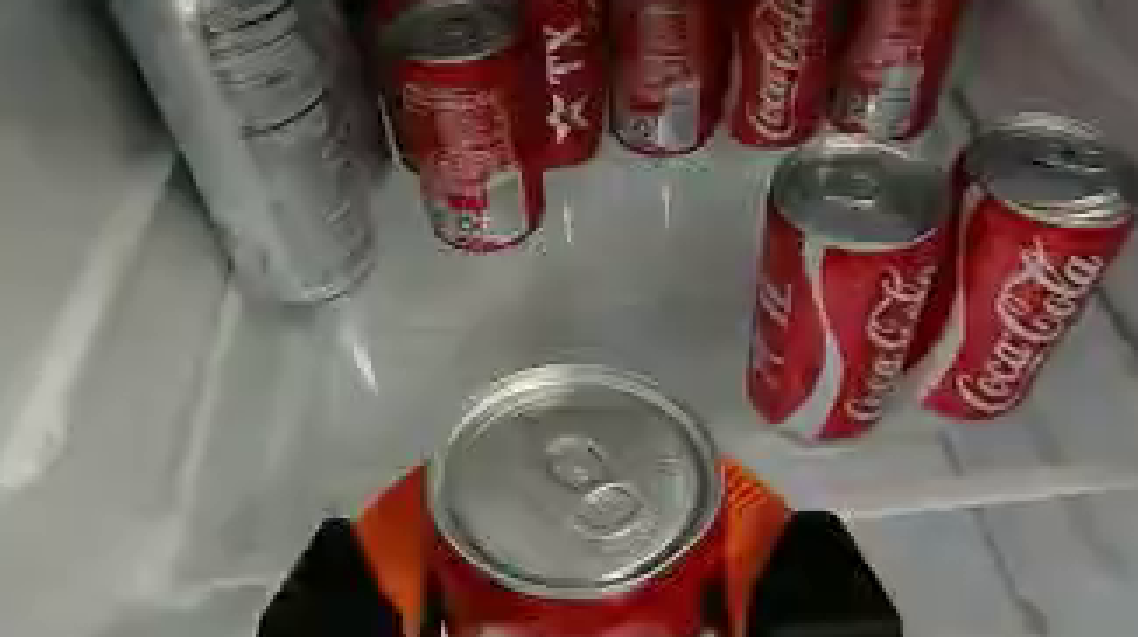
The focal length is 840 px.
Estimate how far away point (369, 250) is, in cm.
38.8
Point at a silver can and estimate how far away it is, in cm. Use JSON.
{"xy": [232, 57], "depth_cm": 29.2}
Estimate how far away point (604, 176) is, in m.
0.435
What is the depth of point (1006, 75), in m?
0.402
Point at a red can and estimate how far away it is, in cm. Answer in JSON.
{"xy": [1048, 190], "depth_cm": 25.0}
